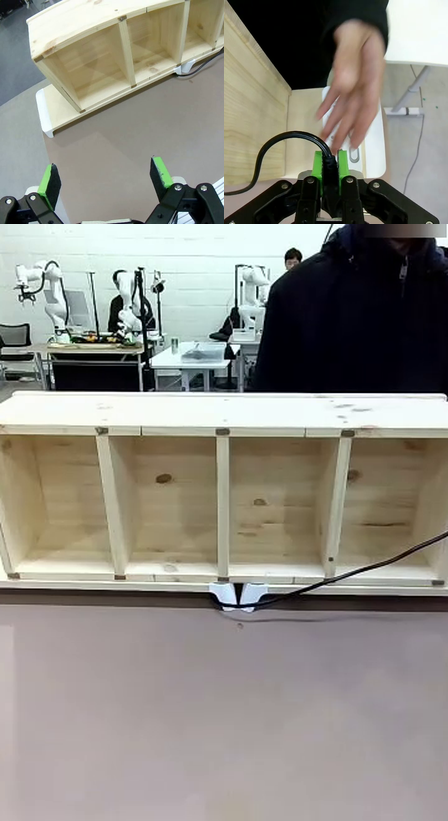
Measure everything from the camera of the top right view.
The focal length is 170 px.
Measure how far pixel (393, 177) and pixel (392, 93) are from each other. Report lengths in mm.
~681 millimeters
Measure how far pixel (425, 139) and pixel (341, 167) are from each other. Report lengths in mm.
~1354 millimeters
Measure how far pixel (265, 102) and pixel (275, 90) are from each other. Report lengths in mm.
~52 millimeters
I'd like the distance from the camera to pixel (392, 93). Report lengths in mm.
~1374 millimeters
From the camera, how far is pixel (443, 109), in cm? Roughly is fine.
~131 centimeters
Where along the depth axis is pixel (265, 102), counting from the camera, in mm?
~260 millimeters
